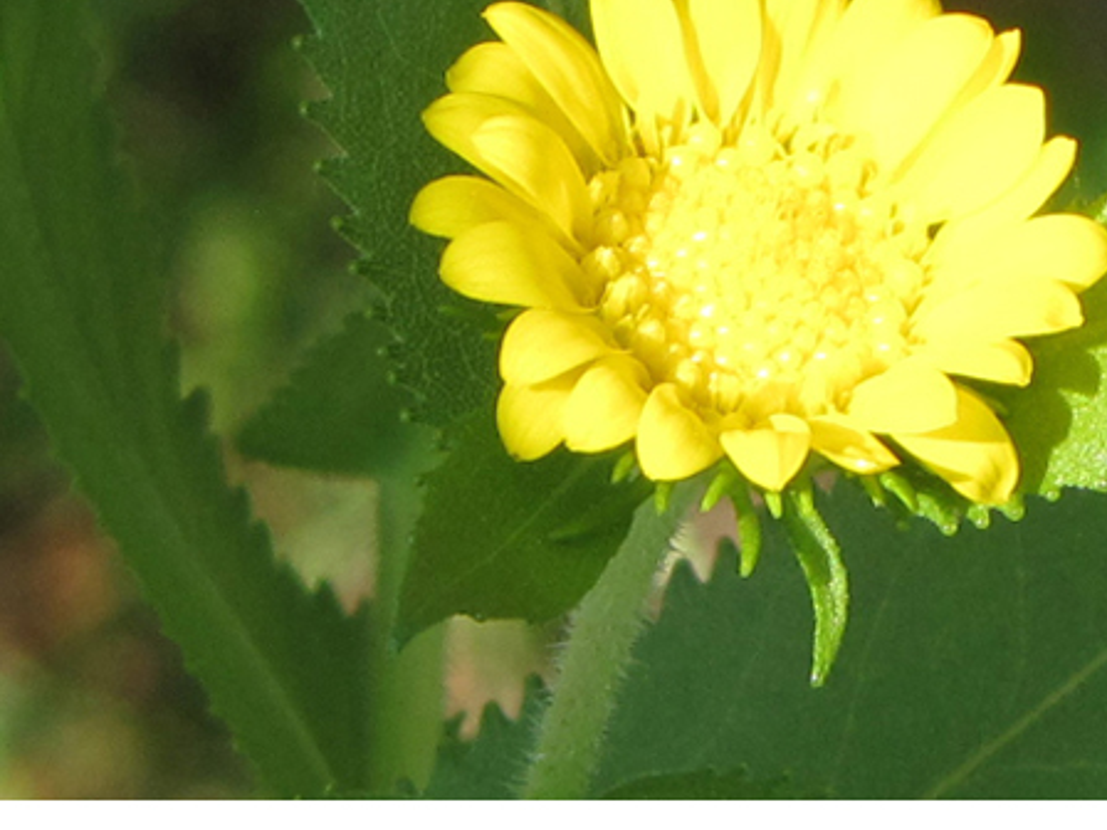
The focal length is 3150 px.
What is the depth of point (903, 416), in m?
0.169
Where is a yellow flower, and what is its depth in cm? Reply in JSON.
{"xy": [759, 218], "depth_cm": 18.3}
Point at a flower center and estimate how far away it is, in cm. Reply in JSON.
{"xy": [754, 272], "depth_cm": 18.1}
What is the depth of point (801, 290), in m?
0.182
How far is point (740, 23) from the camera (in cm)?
18.0
